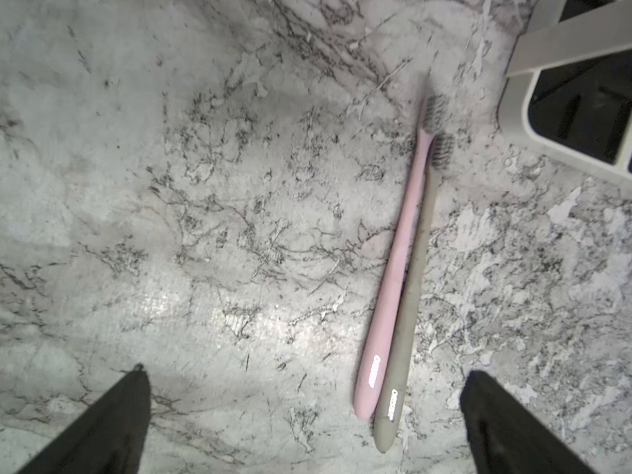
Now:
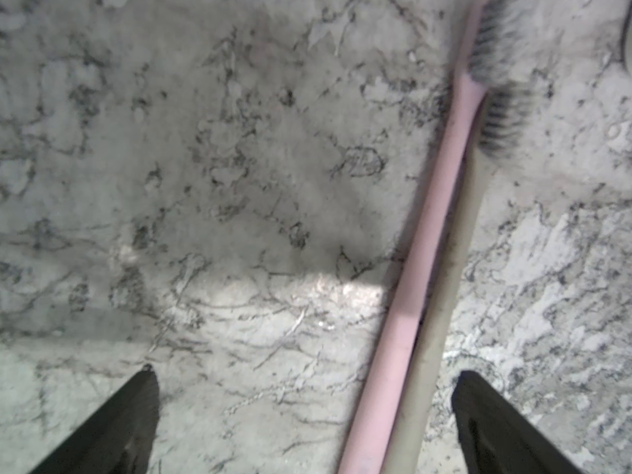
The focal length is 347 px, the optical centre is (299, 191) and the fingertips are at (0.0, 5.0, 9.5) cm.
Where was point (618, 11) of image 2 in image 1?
[496, 101]
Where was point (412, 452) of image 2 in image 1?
[404, 362]
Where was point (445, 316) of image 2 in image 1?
[421, 266]
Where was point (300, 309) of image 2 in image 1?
[337, 256]
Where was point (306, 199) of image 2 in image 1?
[343, 191]
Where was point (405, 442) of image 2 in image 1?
[399, 352]
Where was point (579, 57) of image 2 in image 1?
[482, 123]
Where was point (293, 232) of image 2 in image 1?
[335, 209]
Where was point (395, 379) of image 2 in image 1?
[392, 306]
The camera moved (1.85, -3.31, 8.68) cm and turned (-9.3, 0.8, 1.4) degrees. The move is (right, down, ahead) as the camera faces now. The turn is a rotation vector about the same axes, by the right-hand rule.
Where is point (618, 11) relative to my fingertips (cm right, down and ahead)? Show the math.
In image 1: (496, 101)
Lens distortion: small
Corrected for the turn = (496, 101) rotated by (9.3, -0.8, -1.4) degrees = (498, 34)
Shift in x = 498 - 618 = -120 px
Pixels from centre = 498 - 299 = 199 px
Depth = (focal length * move right - pixels from centre * move ahead) / shift = (347 * 1.85 - 199 * 8.68) / (-120) = (641.95 - 1727.32) / (-120) = -1085.37 / (-120) = 9.0 cm
Right of the camera ≈ 8.2 cm
Down from the camera ≈ -4.5 cm
Offset = (right, down, depth) - fingertips = (8.2, -4.5, 9.0) - (0.0, 5.0, 9.5) = (8.2, -9.5, -0.5) cm
Between the fingers? no
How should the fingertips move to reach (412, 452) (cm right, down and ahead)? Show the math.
In image 1: (404, 362)
Lens distortion: small
Corrected for the turn = (404, 362) rotated by (9.3, -0.8, -1.4) degrees = (396, 294)
Shift in y = 294 - 452 = -158 px
Pixels from centre = 294 - 191 = 103 px
Depth = (focal length * move down - pixels from centre * move ahead) / shift = (347 * (-3.31) - 103 * 8.68) / (-158) = (-1148.57 - 894.04) / (-158) = -2042.61 / (-158) = 12.9 cm
Right of the camera ≈ 4.2 cm
Down from the camera ≈ 9.1 cm
Offset = (right, down, depth) - fingertips = (4.2, 9.1, 12.9) - (0.0, 5.0, 9.5) = (4.2, 4.1, 3.4) cm
Between the fingers? no
